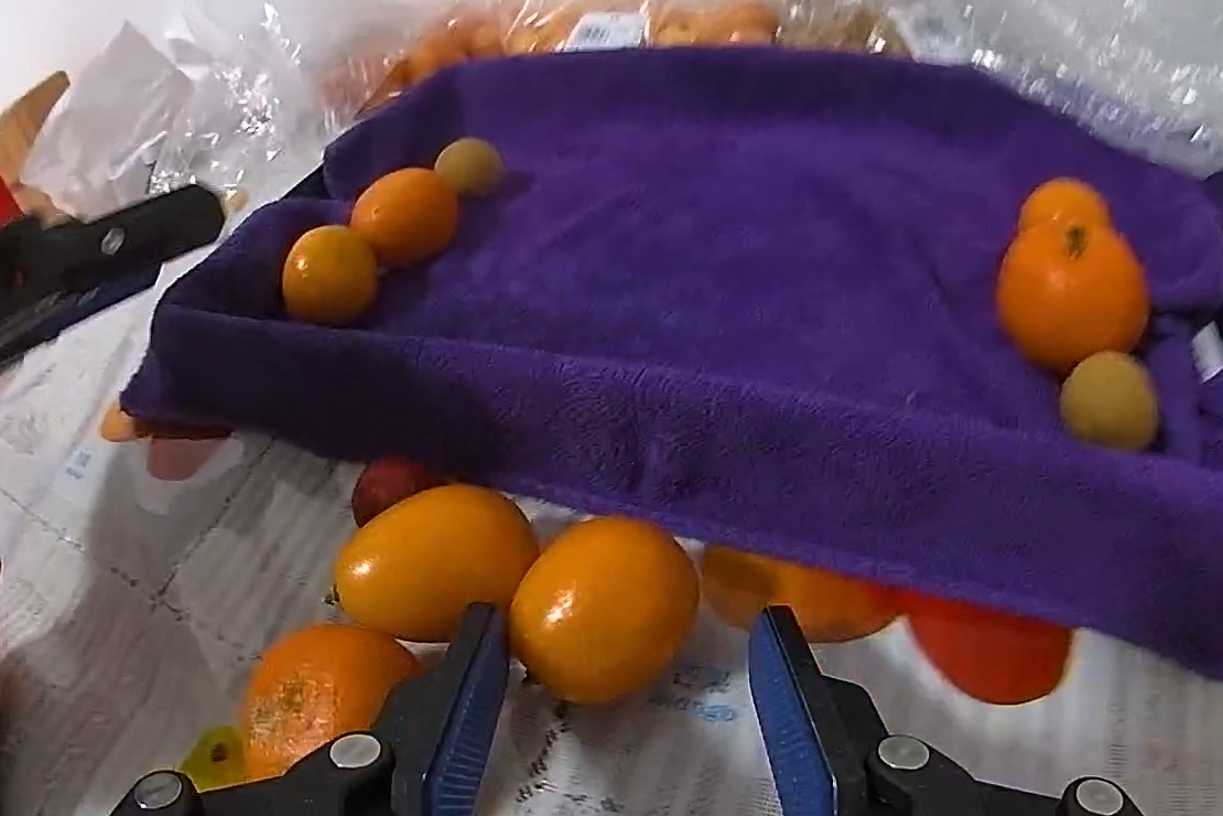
Q: If the image were mirrored left-to-right, which side would the oval orange fruit at <606, 610> be on relative to the round orange at <325, 693>, right or left?
A: Left.
Q: Would pulling the round orange at <325, 693> to the right bring it closer to the centre of the photo?
A: Yes.
Q: If the photo is rotated 90 degrees clockwise, which ends up farther left: the round orange at <325, 693> or the similar oval fruit at <435, 546>?
A: The round orange.
